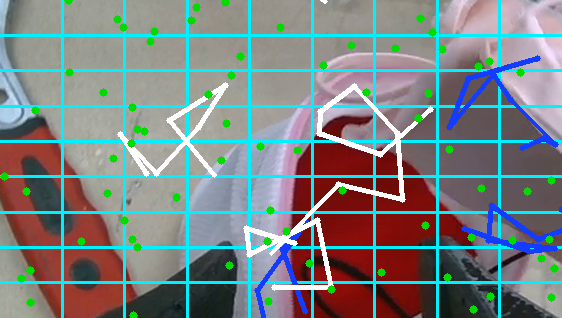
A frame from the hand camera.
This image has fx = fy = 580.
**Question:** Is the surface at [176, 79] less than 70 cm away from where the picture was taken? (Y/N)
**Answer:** Y

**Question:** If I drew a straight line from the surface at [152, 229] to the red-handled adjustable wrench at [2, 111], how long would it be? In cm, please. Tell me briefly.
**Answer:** Roughly 8.9 cm.

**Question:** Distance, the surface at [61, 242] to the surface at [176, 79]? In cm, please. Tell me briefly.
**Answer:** roughly 11.4 cm

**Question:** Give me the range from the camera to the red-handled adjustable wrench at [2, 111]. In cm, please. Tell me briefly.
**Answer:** Looks like 29.2 cm.

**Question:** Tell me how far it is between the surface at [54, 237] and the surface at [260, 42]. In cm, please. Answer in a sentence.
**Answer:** My estimate is 17.2 cm.

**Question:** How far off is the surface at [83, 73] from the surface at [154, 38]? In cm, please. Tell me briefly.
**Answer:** Roughly 4.6 cm.

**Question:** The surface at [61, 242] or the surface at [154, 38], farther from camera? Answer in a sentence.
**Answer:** The surface at [154, 38] is further.

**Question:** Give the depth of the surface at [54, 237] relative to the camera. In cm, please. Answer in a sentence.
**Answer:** It's roughly 27.6 cm from the lens.

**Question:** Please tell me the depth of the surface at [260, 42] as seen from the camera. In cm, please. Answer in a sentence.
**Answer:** It's about 37.7 cm away.

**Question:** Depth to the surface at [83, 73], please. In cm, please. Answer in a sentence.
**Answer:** The camera is 32.5 cm from the surface at [83, 73].

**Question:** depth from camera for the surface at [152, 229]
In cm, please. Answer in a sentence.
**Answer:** I'd say 31.0 cm.

